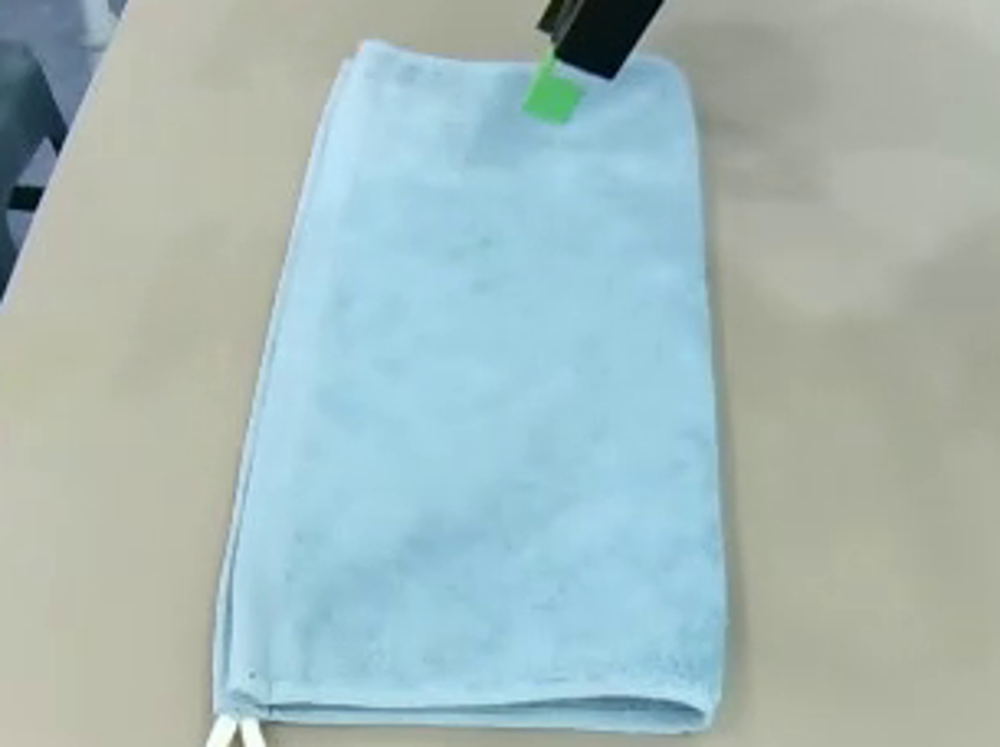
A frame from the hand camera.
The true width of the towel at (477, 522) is 17.8 centimetres.
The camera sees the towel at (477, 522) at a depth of 42.8 centimetres.
